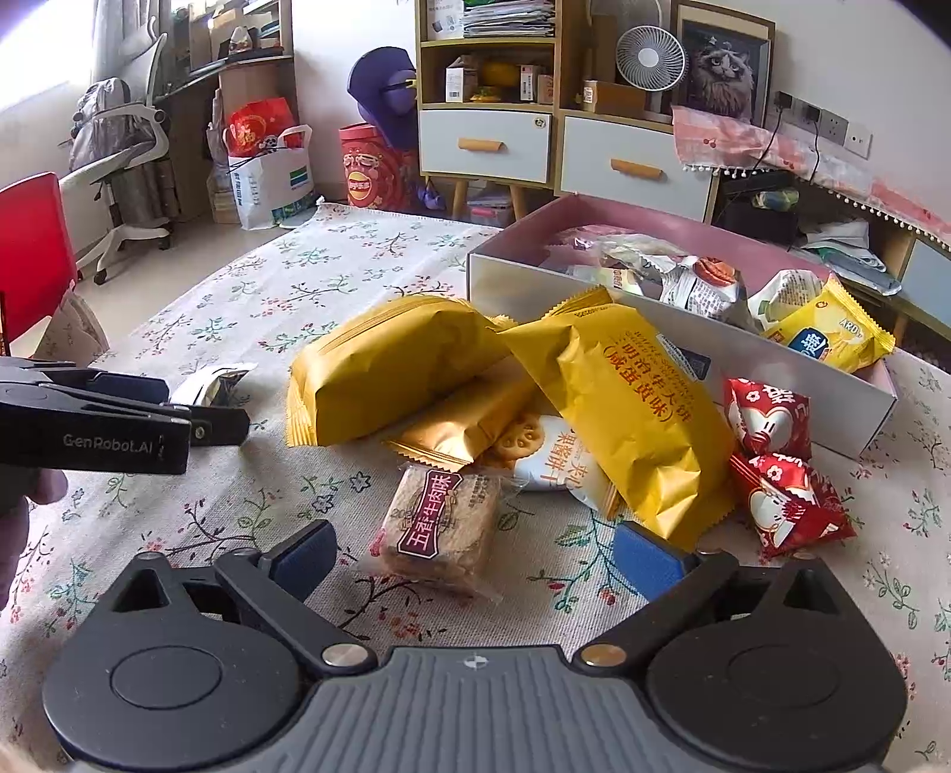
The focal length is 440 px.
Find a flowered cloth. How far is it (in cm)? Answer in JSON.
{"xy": [289, 291], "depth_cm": 31.4}
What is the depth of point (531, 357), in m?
0.17
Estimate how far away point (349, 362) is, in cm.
17.7
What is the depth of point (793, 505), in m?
0.12
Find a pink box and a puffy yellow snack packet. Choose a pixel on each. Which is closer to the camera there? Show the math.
Pink box: pixel (506, 280), depth ≈ 22.8 cm
Puffy yellow snack packet: pixel (411, 350), depth ≈ 18.7 cm
Depths: 18.7 < 22.8
Closer: puffy yellow snack packet
